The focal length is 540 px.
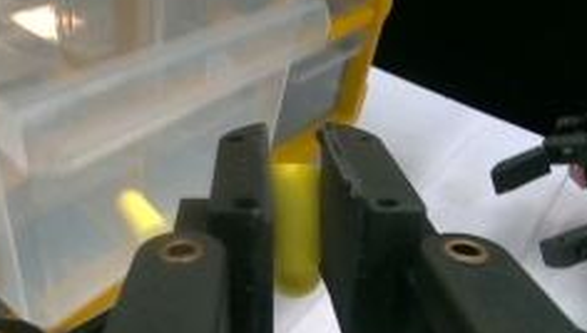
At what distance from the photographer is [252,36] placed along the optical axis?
6.24 inches

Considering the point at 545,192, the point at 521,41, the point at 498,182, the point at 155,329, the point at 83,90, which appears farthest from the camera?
the point at 521,41

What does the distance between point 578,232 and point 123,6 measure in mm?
287

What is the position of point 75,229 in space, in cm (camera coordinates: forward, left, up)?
(14.9, 6.2, -1.8)

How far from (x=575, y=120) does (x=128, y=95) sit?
0.38m

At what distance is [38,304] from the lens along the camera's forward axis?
0.488 feet

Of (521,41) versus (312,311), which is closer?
(312,311)

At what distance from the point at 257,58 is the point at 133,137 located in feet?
0.17

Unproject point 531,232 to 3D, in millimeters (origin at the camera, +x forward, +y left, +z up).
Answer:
(442, -189, -54)

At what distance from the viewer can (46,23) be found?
206mm

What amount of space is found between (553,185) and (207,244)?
0.49 metres

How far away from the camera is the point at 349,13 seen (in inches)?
16.63

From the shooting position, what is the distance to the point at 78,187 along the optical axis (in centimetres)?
14.3

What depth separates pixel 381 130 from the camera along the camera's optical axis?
535 mm

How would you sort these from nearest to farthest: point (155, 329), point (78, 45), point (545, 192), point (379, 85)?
point (155, 329) < point (78, 45) < point (545, 192) < point (379, 85)

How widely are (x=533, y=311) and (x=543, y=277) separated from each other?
371mm

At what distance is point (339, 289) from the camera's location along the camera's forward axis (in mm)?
97

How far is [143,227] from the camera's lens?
0.16 meters

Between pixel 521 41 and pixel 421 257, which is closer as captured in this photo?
pixel 421 257

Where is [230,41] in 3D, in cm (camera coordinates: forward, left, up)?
(15.0, 1.8, 3.4)

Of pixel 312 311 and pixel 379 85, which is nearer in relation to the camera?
pixel 312 311

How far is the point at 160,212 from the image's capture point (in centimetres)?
18.3

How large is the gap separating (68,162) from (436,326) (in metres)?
0.09
